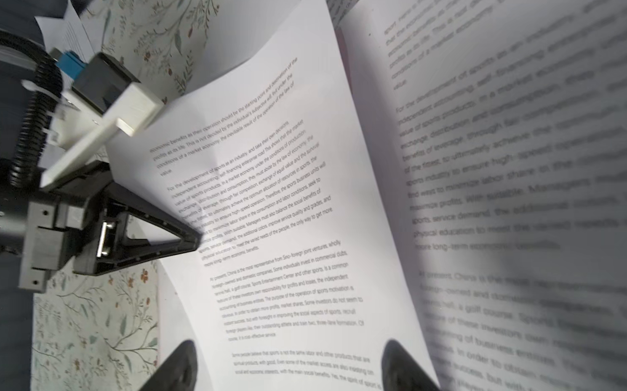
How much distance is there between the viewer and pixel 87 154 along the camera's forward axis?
0.193 meters

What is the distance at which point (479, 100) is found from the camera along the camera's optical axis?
0.134 meters

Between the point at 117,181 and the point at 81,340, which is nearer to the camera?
the point at 117,181

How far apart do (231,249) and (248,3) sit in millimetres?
214

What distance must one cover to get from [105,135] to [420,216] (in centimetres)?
21.1

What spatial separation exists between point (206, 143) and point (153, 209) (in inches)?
2.53

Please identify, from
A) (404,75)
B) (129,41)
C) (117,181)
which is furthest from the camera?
(129,41)

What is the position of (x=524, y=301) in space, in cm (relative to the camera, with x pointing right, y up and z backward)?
(9.0, -4.3, -13.0)

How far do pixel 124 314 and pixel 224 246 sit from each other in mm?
249

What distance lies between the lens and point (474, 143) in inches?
5.37

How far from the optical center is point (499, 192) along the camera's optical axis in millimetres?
132

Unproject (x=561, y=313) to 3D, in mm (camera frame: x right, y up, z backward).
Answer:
(99, -44, -122)

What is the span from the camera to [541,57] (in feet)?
0.392

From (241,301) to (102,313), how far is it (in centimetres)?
31.2

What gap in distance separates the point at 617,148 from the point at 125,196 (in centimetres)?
26.6

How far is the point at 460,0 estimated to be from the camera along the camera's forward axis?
0.138m

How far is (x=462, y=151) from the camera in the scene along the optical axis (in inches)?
5.52

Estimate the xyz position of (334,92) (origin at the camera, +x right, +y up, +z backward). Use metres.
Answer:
(0.012, 0.060, -0.177)

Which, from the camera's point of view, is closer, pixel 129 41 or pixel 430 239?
pixel 430 239

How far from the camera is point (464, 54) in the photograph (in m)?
0.137

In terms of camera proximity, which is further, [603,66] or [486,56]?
[486,56]

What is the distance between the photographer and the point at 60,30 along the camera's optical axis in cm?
53.5

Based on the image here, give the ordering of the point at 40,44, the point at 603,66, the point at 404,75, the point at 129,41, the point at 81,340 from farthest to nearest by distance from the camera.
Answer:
the point at 40,44 → the point at 81,340 → the point at 129,41 → the point at 404,75 → the point at 603,66
